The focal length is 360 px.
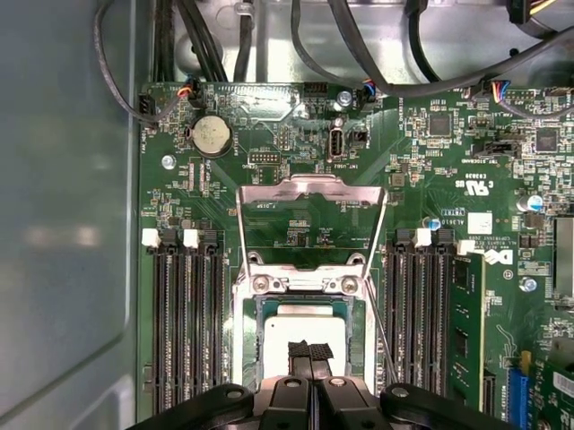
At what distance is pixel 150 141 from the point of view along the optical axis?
0.630ft

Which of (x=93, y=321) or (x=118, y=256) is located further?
(x=118, y=256)

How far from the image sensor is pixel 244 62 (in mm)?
206

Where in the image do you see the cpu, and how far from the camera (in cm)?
(300, 325), 18.3 cm

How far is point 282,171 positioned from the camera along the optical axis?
0.191 meters

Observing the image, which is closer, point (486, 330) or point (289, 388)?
point (289, 388)

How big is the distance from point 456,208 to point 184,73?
0.173 m

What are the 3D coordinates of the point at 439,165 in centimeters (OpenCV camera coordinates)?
(8.3, -3.0, 19.1)

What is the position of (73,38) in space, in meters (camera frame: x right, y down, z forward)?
(-0.083, -0.070, 0.135)

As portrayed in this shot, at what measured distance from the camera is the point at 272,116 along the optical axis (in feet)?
0.629

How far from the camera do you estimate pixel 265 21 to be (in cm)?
20.6

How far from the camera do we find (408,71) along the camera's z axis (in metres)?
0.204

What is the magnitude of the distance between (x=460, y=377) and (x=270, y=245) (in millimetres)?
116

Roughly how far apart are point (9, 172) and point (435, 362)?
0.203 meters

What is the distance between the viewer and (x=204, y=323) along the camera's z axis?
190 mm

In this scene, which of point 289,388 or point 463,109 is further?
point 463,109

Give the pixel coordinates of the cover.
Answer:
[309,190]

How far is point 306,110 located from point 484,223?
0.375 feet

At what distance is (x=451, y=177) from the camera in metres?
0.191
